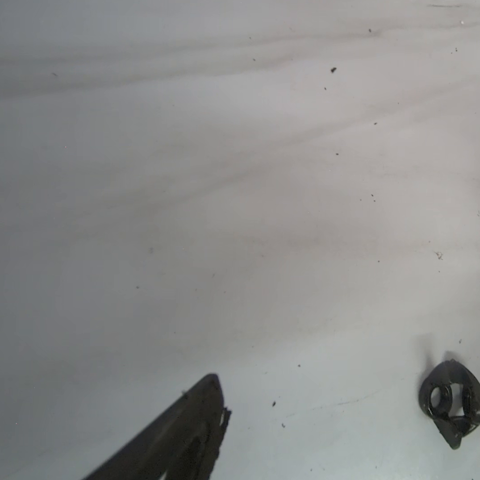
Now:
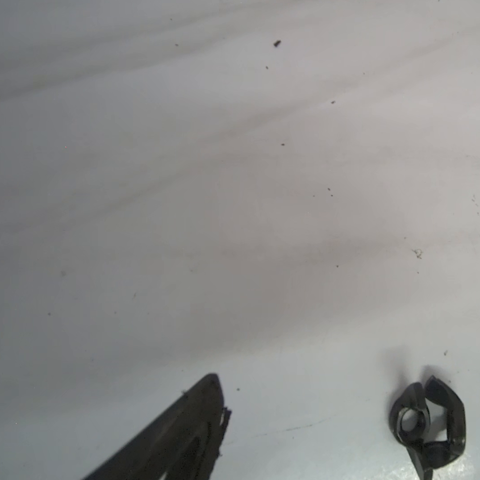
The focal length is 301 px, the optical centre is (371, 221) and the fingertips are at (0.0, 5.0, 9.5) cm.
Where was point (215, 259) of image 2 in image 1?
[279, 248]
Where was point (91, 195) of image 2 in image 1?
[173, 183]
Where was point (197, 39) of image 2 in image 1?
[270, 58]
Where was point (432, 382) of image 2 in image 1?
[453, 364]
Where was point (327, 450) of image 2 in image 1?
[372, 422]
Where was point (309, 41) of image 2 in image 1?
[358, 71]
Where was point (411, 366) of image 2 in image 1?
[435, 351]
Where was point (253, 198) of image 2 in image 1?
[312, 197]
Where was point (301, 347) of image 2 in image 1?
[350, 330]
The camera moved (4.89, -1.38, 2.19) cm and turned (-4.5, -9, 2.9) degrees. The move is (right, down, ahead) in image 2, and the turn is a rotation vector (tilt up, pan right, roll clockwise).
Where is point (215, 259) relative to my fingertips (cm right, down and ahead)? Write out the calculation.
Match in image 1: (279, 248)
Lens distortion: small
With the camera's turn undone = (279, 248) rotated by (4.5, 9, -2.9) degrees = (330, 227)
Disparity in x = 330 - 215 = 115 px
Pixels from centre = 330 - 371 = -41 px
Depth = (focal length * move right - pixels from centre * move ahead) / disparity = (301 * 4.89 - (-41) * 2.19) / 115 = (1471.89 - (-89.79)) / 115 = 1561.68 / 115 = 13.6 cm
Right of the camera = (x - centre x) * depth / focal length = (215 - 371) * 13.6 / 301 = -7.0 cm
Down from the camera = (y - centre y) * depth / focal length = (259 - 221) * 13.6 / 301 = 1.7 cm
From the fingertips = (right, down, depth) - fingertips = (-7.0, 1.7, 13.6) - (0.0, 5.0, 9.5) = (-7.0, -3.3, 4.1) cm
If I closed now, would that point be between the fingertips? no
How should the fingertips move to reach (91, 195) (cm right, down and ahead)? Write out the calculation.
Match in image 1: (173, 183)
Lens distortion: small
With the camera's turn undone = (173, 183) rotated by (4.5, 9, -2.9) degrees = (231, 171)
Disparity in x = 231 - 91 = 140 px
Pixels from centre = 231 - 371 = -140 px
Depth = (focal length * move right - pixels from centre * move ahead) / disparity = (301 * 4.89 - (-140) * 2.19) / 140 = (1471.89 - (-306.6)) / 140 = 1778.49 / 140 = 12.7 cm
Right of the camera = (x - centre x) * depth / focal length = (91 - 371) * 12.7 / 301 = -11.8 cm
Down from the camera = (y - centre y) * depth / focal length = (195 - 221) * 12.7 / 301 = -1.1 cm
From the fingertips = (right, down, depth) - fingertips = (-11.8, -1.1, 12.7) - (0.0, 5.0, 9.5) = (-11.8, -6.1, 3.2) cm
If I closed now, would that point be between the fingertips? no
